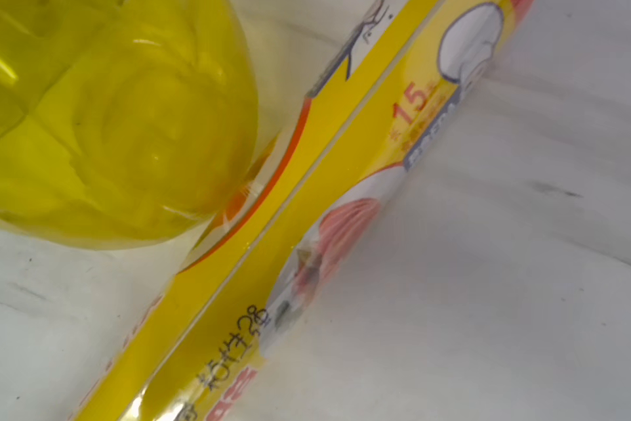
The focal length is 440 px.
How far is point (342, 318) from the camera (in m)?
0.157
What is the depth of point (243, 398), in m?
0.160
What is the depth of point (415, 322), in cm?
15.4
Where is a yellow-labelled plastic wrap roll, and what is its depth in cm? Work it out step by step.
Position in the image: (452, 5)
Opposite edges: (222, 213), (320, 284)
Size in pixels = √((320 - 222)² + (284 - 213)²) = 121 px
True size ≈ 3.6 cm
Distance from the camera = focal length × true size / size in pixels = 440 × 3.6 / 121 = 13.1 cm
